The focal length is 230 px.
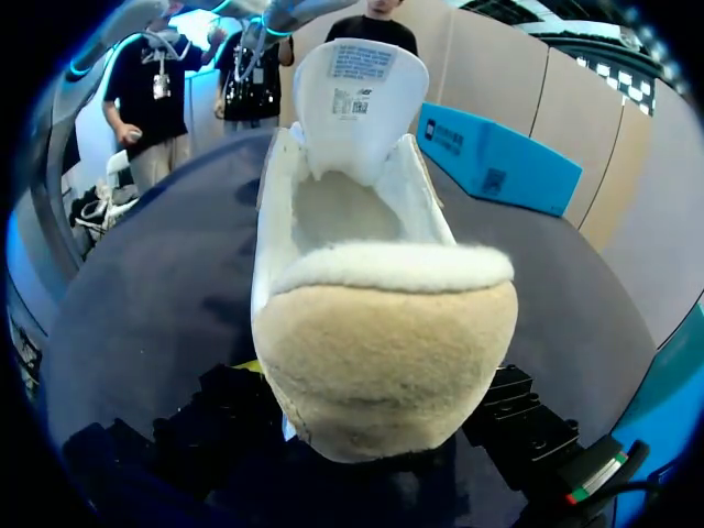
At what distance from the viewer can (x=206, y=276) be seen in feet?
0.56

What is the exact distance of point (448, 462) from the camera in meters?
0.09

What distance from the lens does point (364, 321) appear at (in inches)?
1.83

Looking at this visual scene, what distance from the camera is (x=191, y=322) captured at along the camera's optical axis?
5.37 inches

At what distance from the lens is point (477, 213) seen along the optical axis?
0.32 meters

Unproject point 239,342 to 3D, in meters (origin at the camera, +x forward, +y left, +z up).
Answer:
(0.135, 0.087, -0.049)

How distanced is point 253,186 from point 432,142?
0.43 metres

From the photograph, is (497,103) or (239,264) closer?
(239,264)

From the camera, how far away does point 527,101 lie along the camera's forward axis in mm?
1116

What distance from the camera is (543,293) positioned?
207mm

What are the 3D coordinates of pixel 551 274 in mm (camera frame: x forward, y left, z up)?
(235, -243, -5)

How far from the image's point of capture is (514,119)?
1263mm

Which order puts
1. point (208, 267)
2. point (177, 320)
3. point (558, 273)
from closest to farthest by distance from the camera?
point (177, 320) → point (208, 267) → point (558, 273)

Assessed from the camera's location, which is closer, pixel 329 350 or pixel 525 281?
pixel 329 350

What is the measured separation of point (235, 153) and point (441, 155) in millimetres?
484

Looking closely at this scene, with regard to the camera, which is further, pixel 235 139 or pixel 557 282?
pixel 235 139

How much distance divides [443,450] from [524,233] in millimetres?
330

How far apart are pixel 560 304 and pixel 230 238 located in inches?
14.73

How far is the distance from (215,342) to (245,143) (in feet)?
1.97

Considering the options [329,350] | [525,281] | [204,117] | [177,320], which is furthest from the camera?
[204,117]

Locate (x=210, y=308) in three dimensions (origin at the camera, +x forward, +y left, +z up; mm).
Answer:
(149, 122, -30)

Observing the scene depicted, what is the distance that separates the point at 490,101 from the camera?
123.8cm

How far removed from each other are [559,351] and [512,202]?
32.3 centimetres
